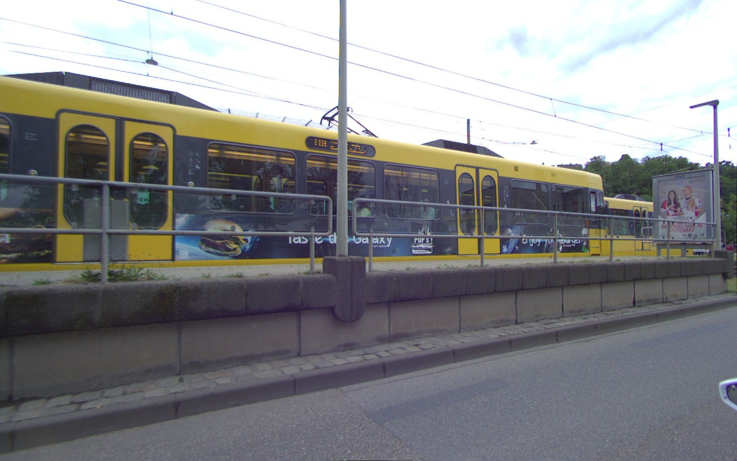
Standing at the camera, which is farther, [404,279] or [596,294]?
[596,294]

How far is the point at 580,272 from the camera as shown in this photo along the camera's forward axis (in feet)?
22.0

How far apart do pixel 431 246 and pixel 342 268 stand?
4.31 m

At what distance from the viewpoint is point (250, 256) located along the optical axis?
640cm

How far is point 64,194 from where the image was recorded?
10.9ft

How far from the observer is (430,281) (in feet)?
16.4

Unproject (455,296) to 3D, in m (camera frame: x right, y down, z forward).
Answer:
(1.18, 0.86, 5.35)

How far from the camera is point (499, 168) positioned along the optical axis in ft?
31.4

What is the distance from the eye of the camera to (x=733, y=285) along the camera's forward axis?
10691mm

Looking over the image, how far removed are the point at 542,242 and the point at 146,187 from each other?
376 inches

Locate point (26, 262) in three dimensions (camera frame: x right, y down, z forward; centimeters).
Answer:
(-451, 37, 494)

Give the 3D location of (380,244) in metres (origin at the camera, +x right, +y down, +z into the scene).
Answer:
(0.19, 0.22, 7.71)

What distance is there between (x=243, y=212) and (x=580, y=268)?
19.7ft

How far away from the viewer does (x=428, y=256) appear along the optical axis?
327 inches

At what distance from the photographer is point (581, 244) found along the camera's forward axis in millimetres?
11218

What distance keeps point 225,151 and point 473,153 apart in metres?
5.69

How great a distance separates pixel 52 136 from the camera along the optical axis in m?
5.12

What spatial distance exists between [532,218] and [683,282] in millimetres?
3687

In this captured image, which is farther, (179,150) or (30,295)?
(179,150)

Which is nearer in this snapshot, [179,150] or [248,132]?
[179,150]

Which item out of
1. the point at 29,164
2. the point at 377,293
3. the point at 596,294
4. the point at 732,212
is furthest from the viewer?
the point at 732,212

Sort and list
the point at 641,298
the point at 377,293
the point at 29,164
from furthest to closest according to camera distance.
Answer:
the point at 641,298 > the point at 29,164 > the point at 377,293

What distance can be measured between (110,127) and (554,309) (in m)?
7.53
